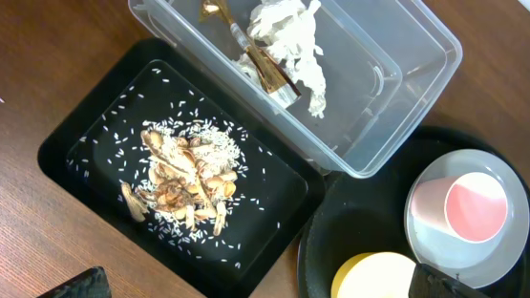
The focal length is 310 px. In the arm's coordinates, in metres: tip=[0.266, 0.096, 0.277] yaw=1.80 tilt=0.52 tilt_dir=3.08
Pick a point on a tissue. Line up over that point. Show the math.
Tissue: at (286, 33)
Going straight down, the gripper lands at: (223, 211)
Offset right in the image ≈ 0.068 m
Offset up in the image ≈ 0.208 m
Image right, in the arm's axes = (cos(yaw), sin(yaw)) = (cos(1.80), sin(1.80)) = (-0.227, 0.974)
Image up, in the arm's axes = (-sin(yaw), cos(yaw)) = (-0.974, -0.227)
Move = offset right × image right + offset up × image up = 0.068 × (-0.227, 0.974) + 0.208 × (-0.974, -0.227) = (-0.218, 0.019) m
Target = tip + move = (0.266, 0.096) + (-0.218, 0.019) = (0.048, 0.115) m
Length of the move = √((-0.218)² + 0.019²) = 0.219 m
Lined up before moving (within 0.02 m)? 0.219 ≥ 0.02, so no
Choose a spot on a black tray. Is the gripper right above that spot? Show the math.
Black tray: at (81, 143)
Going straight down, the gripper lands at: (223, 211)
Offset right in the image ≈ -0.162 m
Offset up in the image ≈ 0.076 m
Image right, in the arm's axes = (cos(yaw), sin(yaw)) = (cos(1.80), sin(1.80)) = (-0.227, 0.974)
Image up, in the arm's axes = (-sin(yaw), cos(yaw)) = (-0.974, -0.227)
Move = offset right × image right + offset up × image up = -0.162 × (-0.227, 0.974) + 0.076 × (-0.974, -0.227) = (-0.037, -0.175) m
Target = tip + move = (0.266, 0.096) + (-0.037, -0.175) = (0.229, -0.079) m
Length of the move = √((-0.037)² + (-0.175)²) = 0.179 m
Lined up (within 0.02 m)? 0.179 ≥ 0.02, so no
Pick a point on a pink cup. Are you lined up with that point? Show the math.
Pink cup: at (472, 204)
Going straight down, the gripper lands at: (223, 211)
Offset right in the image ≈ 0.267 m
Offset up in the image ≈ 0.012 m
Image right, in the arm's axes = (cos(yaw), sin(yaw)) = (cos(1.80), sin(1.80)) = (-0.227, 0.974)
Image up, in the arm's axes = (-sin(yaw), cos(yaw)) = (-0.974, -0.227)
Move = offset right × image right + offset up × image up = 0.267 × (-0.227, 0.974) + 0.012 × (-0.974, -0.227) = (-0.072, 0.257) m
Target = tip + move = (0.266, 0.096) + (-0.072, 0.257) = (0.194, 0.353) m
Length of the move = √((-0.072)² + 0.257²) = 0.267 m
Lined up (within 0.02 m)? 0.267 ≥ 0.02, so no
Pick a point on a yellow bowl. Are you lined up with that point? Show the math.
Yellow bowl: at (376, 296)
Going straight down, the gripper lands at: (223, 211)
Offset right in the image ≈ 0.202 m
Offset up in the image ≈ -0.114 m
Image right, in the arm's axes = (cos(yaw), sin(yaw)) = (cos(1.80), sin(1.80)) = (-0.227, 0.974)
Image up, in the arm's axes = (-sin(yaw), cos(yaw)) = (-0.974, -0.227)
Move = offset right × image right + offset up × image up = 0.202 × (-0.227, 0.974) + (-0.114) × (-0.974, -0.227) = (0.065, 0.223) m
Target = tip + move = (0.266, 0.096) + (0.065, 0.223) = (0.331, 0.319) m
Length of the move = √(0.065² + 0.223²) = 0.232 m
Lined up (within 0.02 m)? 0.232 ≥ 0.02, so no
